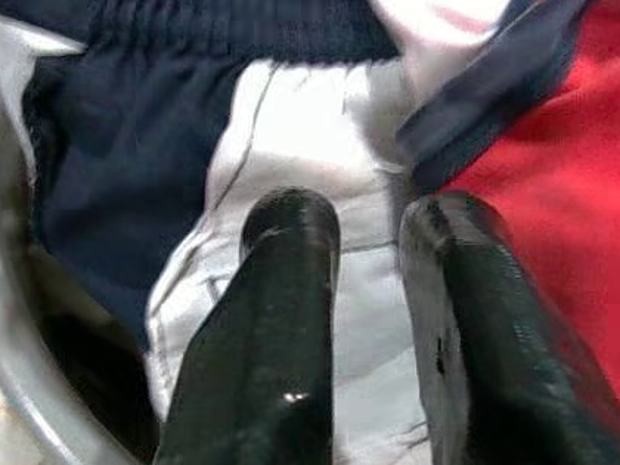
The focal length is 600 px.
[request] How far off is the spot at column 288, row 139 from whoever took this picture? Answer in a sentence.
[reply] The spot at column 288, row 139 lies at roughly 0.156m from the camera.
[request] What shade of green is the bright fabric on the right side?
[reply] It's red, not green.
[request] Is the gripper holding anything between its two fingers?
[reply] The fingers are apart with nothing clearly gripped between them, though they are over or against the white fabric.
[request] At what distance from the camera does the white cloth @ column 294, row 151 appear? Answer in a sentence.
[reply] The camera sees the white cloth @ column 294, row 151 at a depth of 0.155m.
[request] I need to know which is nearer the camera, the spot at column 129, row 197 or the spot at column 583, row 239. Answer in a sentence.
[reply] Looking at the spot at column 129, row 197 and the spot at column 583, row 239, the camera sits closer to the spot at column 583, row 239.
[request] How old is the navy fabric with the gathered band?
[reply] The photo can't show how old that fabric is.
[request] Estimate the distance that separates the white cloth @ column 294, row 151 and the spot at column 583, row 239. Answer in a sentence.
[reply] Going straight from the white cloth @ column 294, row 151 to the spot at column 583, row 239 covers 0.073m.
